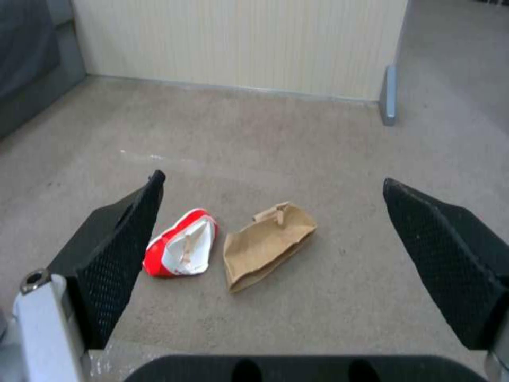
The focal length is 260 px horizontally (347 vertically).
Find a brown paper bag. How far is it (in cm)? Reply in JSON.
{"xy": [255, 250], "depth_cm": 50.4}
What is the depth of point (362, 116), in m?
0.949
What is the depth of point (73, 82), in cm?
105.6
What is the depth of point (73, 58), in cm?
103.6
